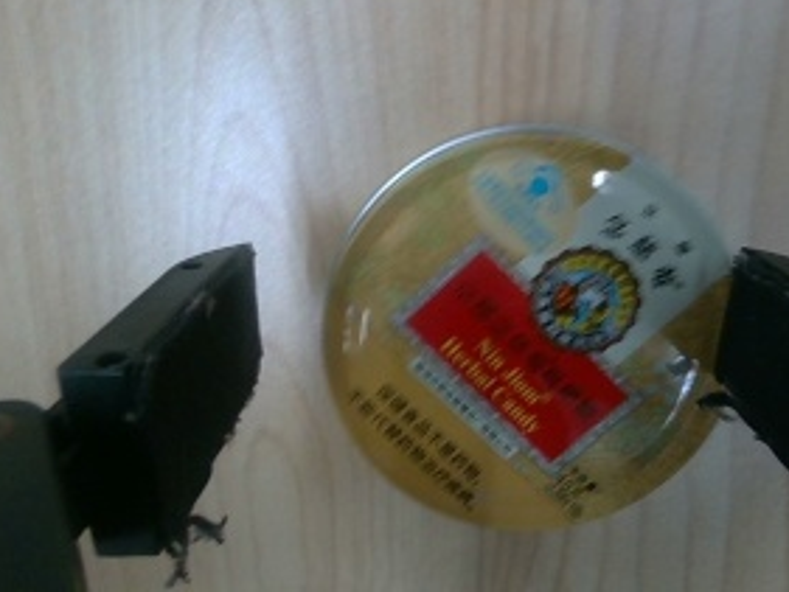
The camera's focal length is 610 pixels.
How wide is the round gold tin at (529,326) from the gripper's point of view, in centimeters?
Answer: About 6.1 cm, judging by the image.
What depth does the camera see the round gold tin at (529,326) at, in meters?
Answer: It's roughly 0.102 m from the lens.
